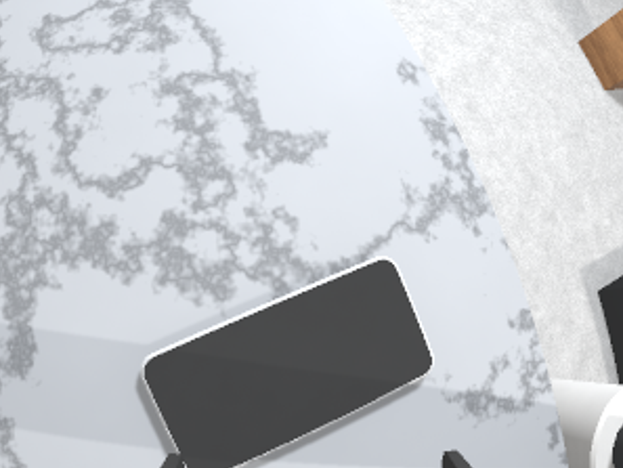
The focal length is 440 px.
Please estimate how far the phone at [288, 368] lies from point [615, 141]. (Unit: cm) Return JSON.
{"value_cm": 155.8}

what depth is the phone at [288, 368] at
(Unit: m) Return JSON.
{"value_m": 0.214}

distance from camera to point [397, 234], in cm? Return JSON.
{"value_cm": 25.4}

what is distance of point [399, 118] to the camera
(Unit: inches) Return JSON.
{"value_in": 10.8}

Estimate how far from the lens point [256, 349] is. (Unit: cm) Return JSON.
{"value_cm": 21.3}

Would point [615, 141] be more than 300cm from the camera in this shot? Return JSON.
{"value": false}

